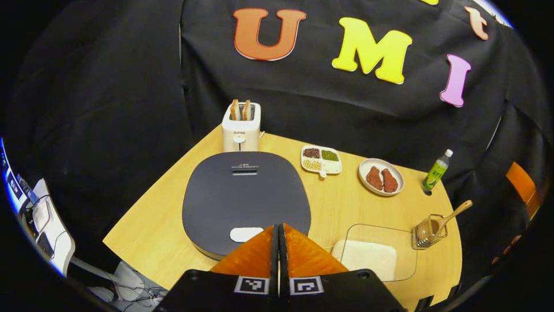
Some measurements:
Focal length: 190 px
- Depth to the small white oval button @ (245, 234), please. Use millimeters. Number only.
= 238
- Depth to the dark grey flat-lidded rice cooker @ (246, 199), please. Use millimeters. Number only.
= 289
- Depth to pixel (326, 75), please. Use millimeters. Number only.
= 708
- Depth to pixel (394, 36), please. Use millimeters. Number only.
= 495
